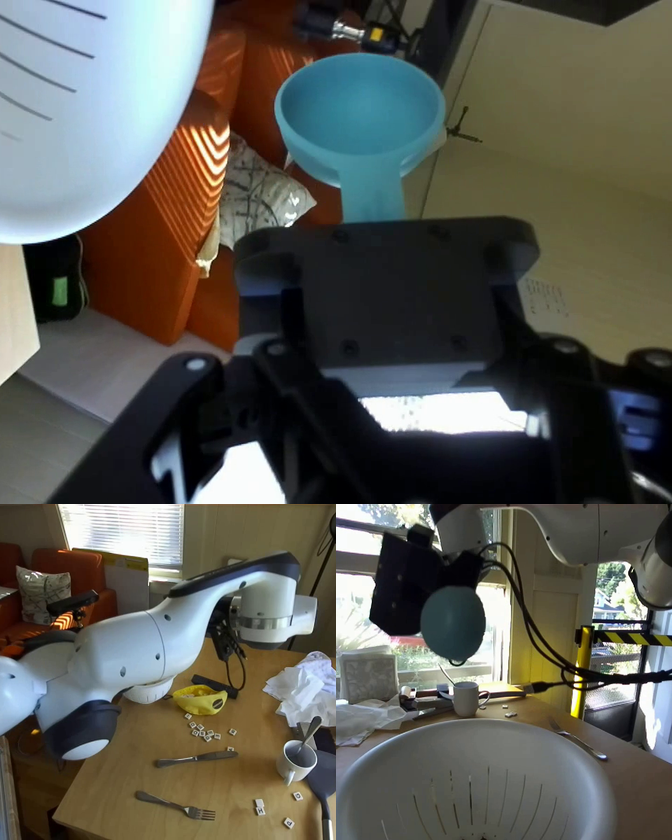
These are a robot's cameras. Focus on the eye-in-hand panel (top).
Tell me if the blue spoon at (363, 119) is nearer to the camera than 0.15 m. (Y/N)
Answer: N
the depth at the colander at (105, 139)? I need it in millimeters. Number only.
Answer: 333
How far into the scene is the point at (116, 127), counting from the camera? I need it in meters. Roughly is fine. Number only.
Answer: 0.34
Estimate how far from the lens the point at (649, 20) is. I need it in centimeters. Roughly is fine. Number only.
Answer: 237
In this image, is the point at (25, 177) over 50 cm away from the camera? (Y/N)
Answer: N
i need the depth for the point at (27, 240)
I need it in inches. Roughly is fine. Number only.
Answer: 10
